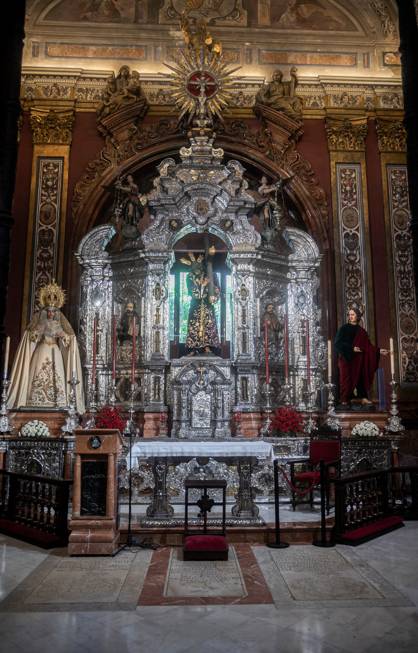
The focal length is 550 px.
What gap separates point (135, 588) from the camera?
500 centimetres

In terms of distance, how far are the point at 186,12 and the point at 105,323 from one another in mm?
7772

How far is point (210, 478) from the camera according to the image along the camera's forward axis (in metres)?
8.29

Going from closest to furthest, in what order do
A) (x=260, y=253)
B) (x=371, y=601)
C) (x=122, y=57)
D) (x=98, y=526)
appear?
1. (x=371, y=601)
2. (x=98, y=526)
3. (x=260, y=253)
4. (x=122, y=57)

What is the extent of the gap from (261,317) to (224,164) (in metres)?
4.03

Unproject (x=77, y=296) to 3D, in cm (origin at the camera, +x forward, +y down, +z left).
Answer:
(1151, -63, 275)

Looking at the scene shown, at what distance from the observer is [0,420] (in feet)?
29.7

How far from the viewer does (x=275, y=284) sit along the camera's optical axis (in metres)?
10.9

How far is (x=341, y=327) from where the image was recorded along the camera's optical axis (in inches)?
425

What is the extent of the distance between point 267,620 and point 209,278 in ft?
23.1

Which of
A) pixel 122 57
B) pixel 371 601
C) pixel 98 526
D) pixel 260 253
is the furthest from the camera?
pixel 122 57

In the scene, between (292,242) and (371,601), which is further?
(292,242)

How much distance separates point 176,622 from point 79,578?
147 cm

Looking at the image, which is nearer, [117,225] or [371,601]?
[371,601]

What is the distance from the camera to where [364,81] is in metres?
12.7

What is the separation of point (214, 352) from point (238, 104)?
603cm

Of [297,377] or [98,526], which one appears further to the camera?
[297,377]

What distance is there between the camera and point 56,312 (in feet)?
33.7

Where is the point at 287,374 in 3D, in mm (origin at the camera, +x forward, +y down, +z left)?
(9789, 847, -1392)

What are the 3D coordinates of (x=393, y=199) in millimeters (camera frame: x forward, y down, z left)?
(12297, -2832, -4101)

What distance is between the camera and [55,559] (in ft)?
19.5

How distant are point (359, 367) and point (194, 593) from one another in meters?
6.58

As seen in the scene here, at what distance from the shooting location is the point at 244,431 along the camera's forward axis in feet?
32.3
